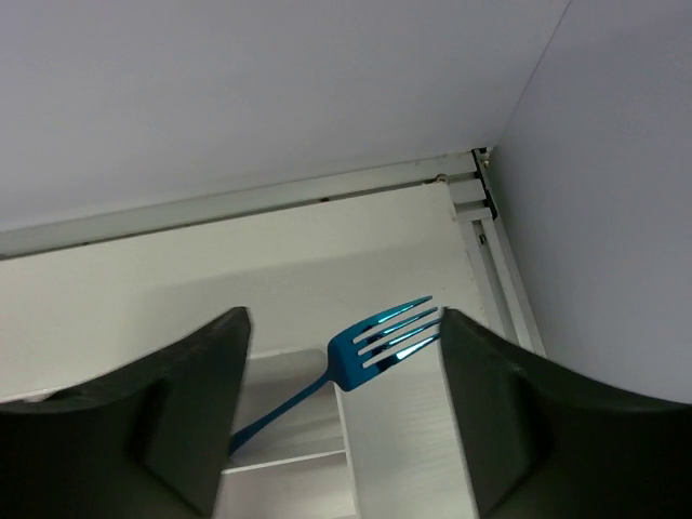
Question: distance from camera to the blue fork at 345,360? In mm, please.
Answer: 178 mm.

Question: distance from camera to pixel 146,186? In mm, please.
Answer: 359 mm.

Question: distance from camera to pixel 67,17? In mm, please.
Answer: 212 mm.

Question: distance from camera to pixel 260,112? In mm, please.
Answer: 302 mm.

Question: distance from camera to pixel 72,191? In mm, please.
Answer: 347 mm.

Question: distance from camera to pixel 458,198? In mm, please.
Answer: 385 mm.

